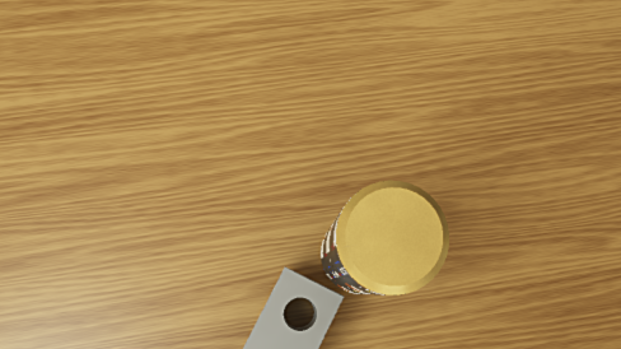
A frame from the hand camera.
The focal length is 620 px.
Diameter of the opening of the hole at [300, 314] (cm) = 2.0
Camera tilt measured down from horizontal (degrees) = 79
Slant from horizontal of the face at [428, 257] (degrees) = 0
